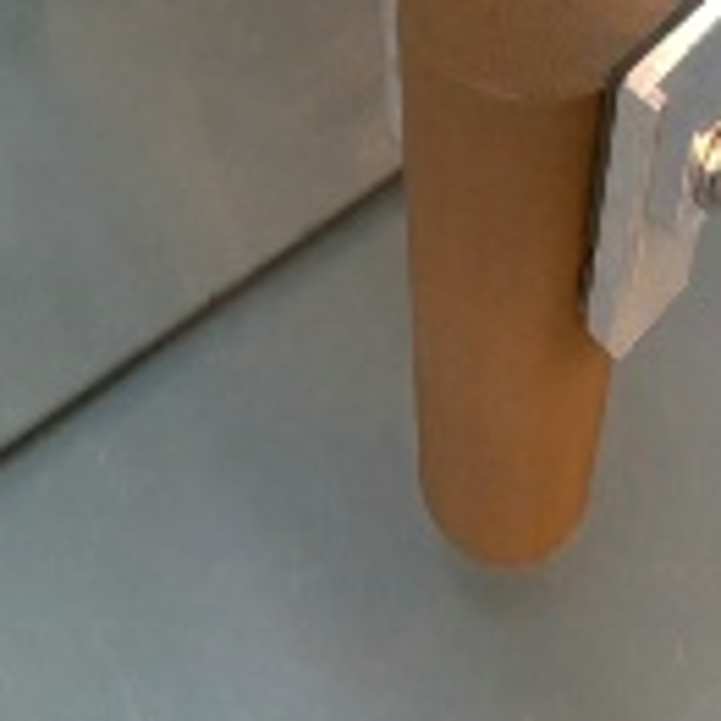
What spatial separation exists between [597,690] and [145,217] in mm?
161

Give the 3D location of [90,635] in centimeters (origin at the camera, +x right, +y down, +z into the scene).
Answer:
(-7.0, 5.4, 23.5)

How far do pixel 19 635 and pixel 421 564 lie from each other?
4.17 inches

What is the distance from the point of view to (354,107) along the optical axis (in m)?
0.28

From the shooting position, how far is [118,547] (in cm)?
24.6

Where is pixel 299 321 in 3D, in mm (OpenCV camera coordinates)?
(-18, -9, 274)

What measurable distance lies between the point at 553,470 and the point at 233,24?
0.485ft

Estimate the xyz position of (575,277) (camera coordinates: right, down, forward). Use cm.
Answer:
(3.6, -1.0, 14.1)

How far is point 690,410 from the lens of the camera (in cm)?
25.2

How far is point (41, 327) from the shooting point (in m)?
0.25

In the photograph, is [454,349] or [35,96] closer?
[454,349]

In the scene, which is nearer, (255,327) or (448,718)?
(448,718)

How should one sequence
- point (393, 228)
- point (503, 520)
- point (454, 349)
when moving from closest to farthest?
point (454, 349) < point (503, 520) < point (393, 228)

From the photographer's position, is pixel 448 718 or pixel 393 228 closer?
pixel 448 718

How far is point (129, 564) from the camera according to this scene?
0.24 meters

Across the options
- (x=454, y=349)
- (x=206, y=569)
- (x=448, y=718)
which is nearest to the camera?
(x=454, y=349)

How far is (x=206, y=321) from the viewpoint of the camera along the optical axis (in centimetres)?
27.6

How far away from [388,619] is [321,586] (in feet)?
0.06

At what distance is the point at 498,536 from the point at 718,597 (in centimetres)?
7.9

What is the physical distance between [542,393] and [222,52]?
0.484ft

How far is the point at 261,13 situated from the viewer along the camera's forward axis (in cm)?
26.5

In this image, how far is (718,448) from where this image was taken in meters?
0.25

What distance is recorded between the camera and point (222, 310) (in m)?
0.28
